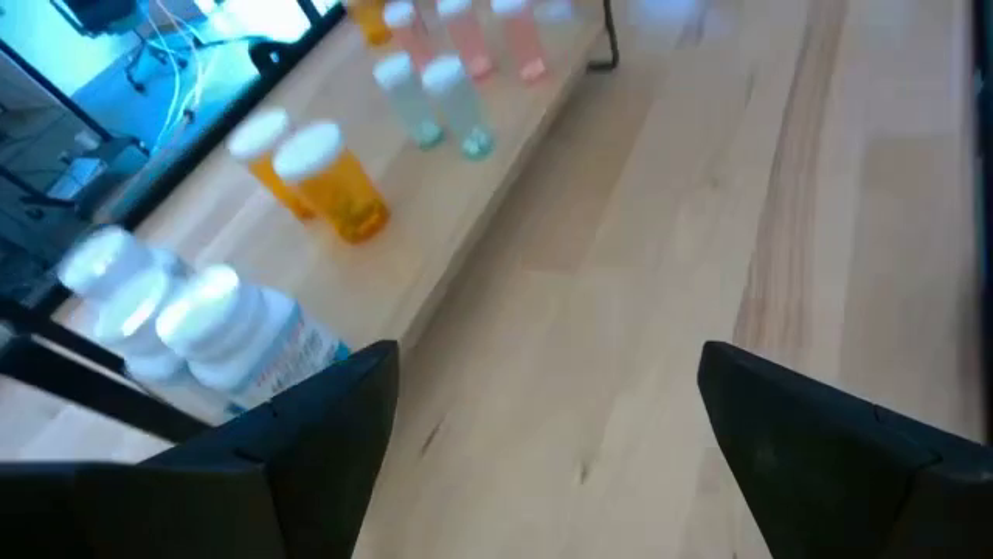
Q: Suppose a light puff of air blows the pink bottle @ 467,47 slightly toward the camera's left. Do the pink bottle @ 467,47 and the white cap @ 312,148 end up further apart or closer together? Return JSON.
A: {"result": "closer together"}
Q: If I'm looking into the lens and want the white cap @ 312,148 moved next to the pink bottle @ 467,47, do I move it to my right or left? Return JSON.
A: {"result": "left"}
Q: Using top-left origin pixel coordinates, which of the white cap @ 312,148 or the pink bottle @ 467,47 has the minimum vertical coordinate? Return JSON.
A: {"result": "the pink bottle"}
